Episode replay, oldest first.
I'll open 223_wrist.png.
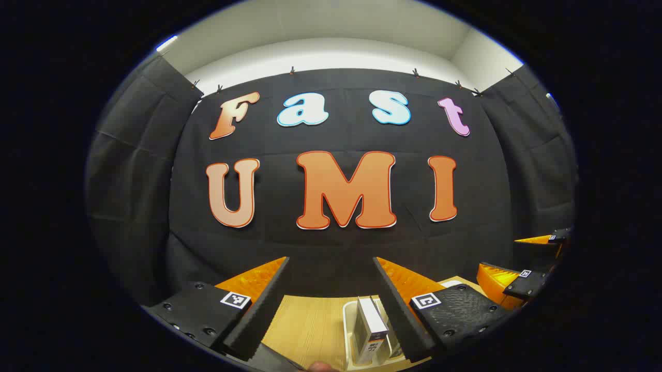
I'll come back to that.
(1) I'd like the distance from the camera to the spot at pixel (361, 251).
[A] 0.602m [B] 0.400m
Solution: [A] 0.602m
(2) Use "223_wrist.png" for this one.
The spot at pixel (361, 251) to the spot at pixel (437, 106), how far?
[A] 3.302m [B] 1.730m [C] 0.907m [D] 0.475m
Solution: [C] 0.907m
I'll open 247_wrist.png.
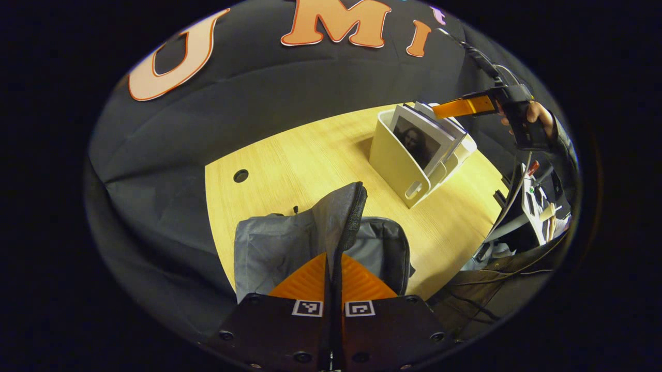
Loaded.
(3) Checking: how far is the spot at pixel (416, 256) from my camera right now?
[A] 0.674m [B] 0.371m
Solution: [B] 0.371m
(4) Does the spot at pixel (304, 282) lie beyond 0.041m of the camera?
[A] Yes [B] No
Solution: [A] Yes
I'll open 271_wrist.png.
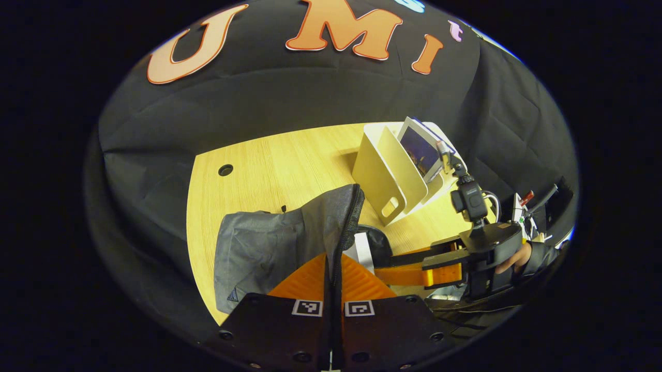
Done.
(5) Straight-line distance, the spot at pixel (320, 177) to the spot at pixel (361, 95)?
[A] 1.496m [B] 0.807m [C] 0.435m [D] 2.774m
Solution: [C] 0.435m
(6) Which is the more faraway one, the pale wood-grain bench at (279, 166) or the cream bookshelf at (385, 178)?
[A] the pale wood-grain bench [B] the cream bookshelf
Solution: [A] the pale wood-grain bench
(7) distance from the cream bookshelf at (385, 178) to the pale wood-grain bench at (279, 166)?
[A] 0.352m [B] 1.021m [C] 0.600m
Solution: [A] 0.352m
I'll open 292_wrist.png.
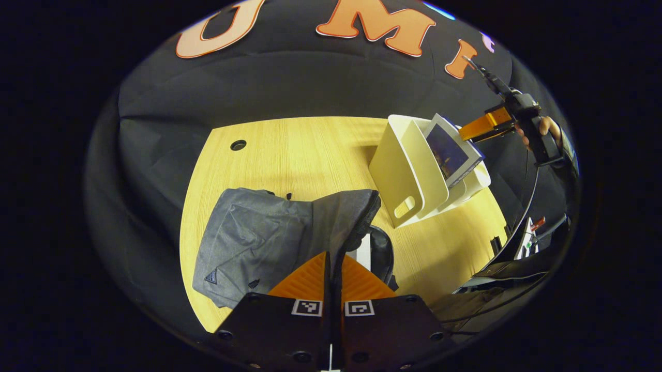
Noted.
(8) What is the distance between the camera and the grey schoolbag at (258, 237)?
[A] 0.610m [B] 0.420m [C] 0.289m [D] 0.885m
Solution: [C] 0.289m
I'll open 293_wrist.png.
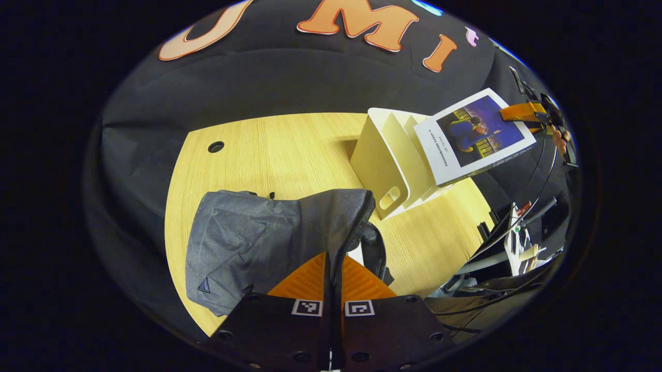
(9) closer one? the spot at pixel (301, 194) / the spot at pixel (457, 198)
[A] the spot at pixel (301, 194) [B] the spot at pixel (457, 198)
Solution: [A] the spot at pixel (301, 194)
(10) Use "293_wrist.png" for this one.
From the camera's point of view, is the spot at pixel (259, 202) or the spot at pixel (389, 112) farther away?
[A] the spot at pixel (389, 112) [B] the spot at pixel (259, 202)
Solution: [A] the spot at pixel (389, 112)
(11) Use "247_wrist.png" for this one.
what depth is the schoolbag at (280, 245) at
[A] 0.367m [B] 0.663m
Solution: [A] 0.367m
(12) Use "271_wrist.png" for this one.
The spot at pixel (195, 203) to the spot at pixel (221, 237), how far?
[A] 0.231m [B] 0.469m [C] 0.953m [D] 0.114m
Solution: [A] 0.231m
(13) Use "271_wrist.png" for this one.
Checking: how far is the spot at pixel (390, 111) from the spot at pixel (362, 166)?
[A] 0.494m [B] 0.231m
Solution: [A] 0.494m
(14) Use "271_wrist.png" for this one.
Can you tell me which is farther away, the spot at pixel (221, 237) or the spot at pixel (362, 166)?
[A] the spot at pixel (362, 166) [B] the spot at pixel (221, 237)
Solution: [A] the spot at pixel (362, 166)
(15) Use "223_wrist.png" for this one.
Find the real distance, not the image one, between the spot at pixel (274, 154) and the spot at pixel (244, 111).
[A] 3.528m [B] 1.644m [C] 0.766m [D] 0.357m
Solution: [D] 0.357m
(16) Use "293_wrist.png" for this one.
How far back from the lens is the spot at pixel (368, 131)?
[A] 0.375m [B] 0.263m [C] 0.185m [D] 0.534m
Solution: [A] 0.375m
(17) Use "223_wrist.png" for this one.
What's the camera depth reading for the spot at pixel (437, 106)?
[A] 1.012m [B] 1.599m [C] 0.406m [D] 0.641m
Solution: [D] 0.641m
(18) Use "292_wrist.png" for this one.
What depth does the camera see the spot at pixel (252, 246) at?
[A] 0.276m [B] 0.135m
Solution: [A] 0.276m
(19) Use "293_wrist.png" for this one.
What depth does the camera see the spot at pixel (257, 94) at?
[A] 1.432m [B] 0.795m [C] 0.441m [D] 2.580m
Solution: [C] 0.441m
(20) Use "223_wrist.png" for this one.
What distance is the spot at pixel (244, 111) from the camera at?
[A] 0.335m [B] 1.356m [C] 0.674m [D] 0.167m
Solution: [C] 0.674m
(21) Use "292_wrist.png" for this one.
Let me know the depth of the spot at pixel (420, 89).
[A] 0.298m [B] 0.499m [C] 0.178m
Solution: [B] 0.499m
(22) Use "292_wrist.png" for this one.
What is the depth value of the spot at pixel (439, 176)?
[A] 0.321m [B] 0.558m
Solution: [A] 0.321m
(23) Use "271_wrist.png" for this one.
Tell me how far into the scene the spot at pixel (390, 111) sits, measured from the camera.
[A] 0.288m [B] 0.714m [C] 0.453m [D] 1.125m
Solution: [B] 0.714m
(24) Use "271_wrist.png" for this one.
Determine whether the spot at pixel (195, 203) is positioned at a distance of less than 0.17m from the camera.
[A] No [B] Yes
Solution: [A] No
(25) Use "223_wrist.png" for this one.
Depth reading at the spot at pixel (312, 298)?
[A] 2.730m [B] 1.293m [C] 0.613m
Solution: [C] 0.613m
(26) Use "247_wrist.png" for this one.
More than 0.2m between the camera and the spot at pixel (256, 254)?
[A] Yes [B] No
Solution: [A] Yes
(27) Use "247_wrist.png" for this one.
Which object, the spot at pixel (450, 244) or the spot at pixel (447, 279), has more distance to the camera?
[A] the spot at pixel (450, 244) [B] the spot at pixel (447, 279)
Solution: [A] the spot at pixel (450, 244)
